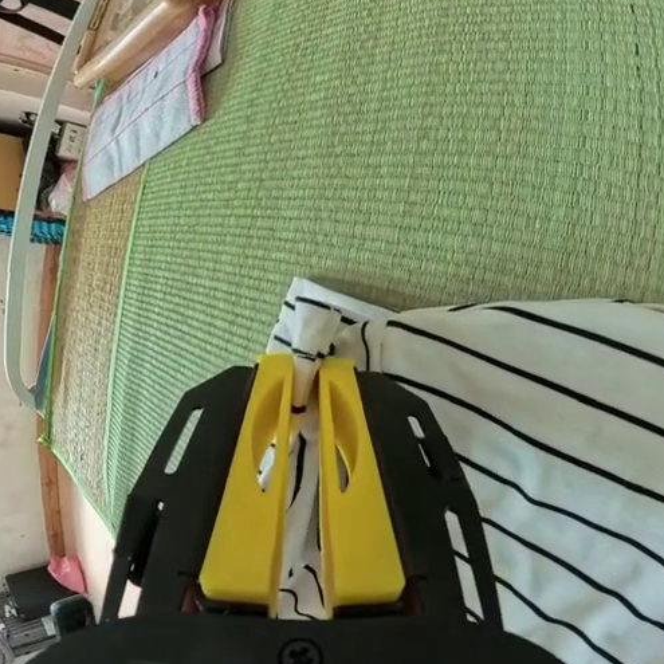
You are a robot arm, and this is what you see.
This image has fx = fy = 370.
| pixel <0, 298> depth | 2301 mm |
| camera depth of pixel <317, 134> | 306 mm |
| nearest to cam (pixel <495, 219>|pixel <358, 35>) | pixel <495, 219> |
